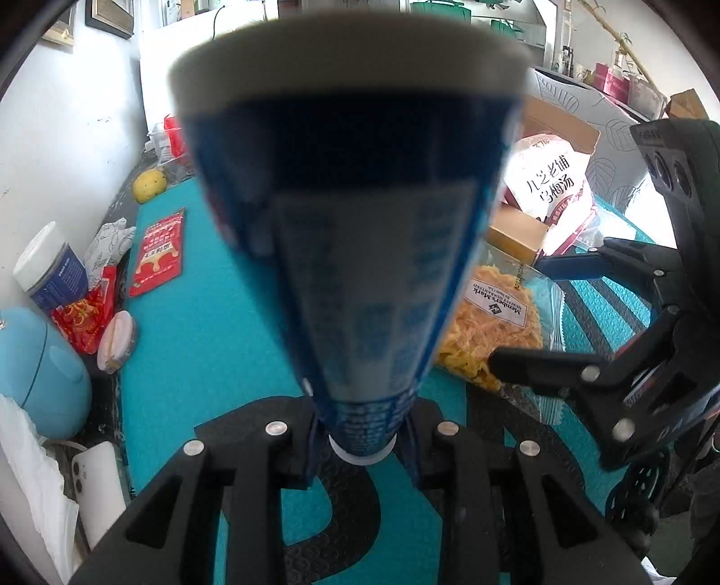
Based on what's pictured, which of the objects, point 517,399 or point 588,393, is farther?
point 517,399

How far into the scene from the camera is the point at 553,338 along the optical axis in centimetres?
13.8

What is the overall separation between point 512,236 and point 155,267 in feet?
0.99

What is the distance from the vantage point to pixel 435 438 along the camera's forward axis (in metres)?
0.07

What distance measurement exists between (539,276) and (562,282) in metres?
0.07

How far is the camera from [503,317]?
0.455 feet

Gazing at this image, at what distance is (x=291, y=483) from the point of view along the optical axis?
0.07 metres

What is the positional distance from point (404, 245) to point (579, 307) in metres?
0.23

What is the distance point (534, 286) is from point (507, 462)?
12.8 centimetres

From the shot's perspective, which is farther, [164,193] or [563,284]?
[164,193]

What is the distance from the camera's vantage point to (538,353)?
0.10 m

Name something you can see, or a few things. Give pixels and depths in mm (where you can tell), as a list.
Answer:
- blue tube (360, 224): 32 mm
- cookie (490, 324): 137 mm
- phone (96, 490)

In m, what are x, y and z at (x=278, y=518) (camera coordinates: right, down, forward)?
(-0.019, 0.051, 0.049)

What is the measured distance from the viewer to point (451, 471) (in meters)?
0.06

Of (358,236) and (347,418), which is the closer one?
(358,236)

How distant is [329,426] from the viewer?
3.20 inches

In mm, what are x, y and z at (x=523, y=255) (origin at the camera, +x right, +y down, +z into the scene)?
(118, -35, 171)

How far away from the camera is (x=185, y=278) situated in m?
0.20
